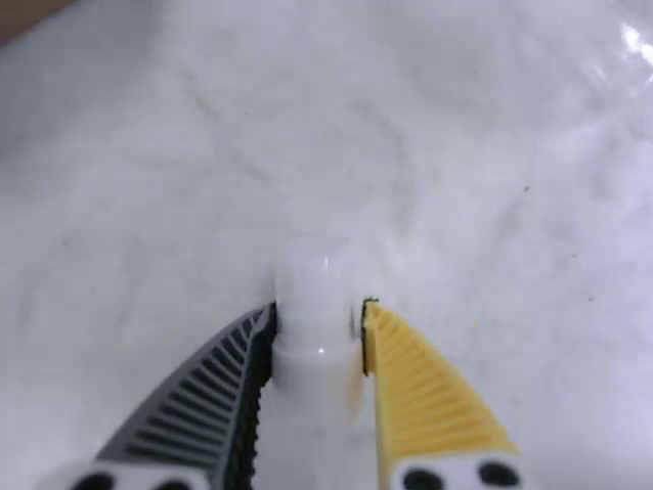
What's the camera's distance to point (267, 252)?
A) 3.3 cm
B) 15.0 cm
C) 7.0 cm
B) 15.0 cm

Check which of point (615, 457) and point (133, 188) is farther from the camera.
A) point (133, 188)
B) point (615, 457)
B) point (615, 457)

i need the depth for point (76, 354)
A) 15.1 cm
B) 59.6 cm
C) 30.0 cm
D) 7.6 cm
A) 15.1 cm

Point (133, 188) is how far from point (433, 405)?
A) 35.2 cm
B) 10.5 cm
C) 23.5 cm
D) 15.7 cm
B) 10.5 cm

Please tell me the depth of point (497, 202) as seen from the camera.
A) 14.9 cm
B) 29.3 cm
A) 14.9 cm

From the viewpoint of this shot, is point (433, 405) under 20 cm away?
A) No
B) Yes
B) Yes

